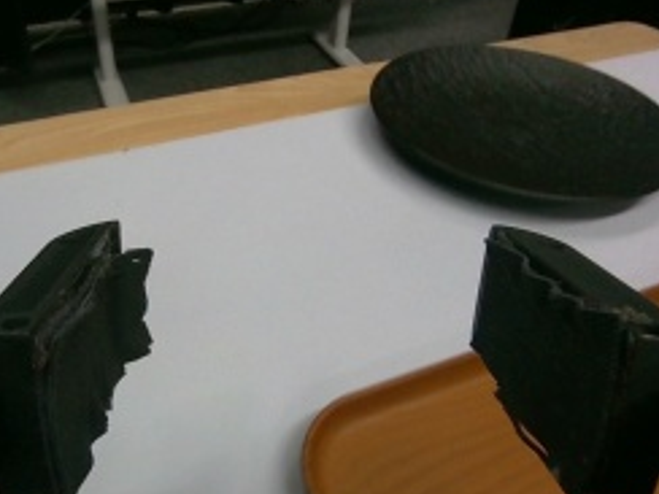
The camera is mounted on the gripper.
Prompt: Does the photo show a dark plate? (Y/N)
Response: Y

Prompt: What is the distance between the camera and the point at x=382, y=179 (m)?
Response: 0.389

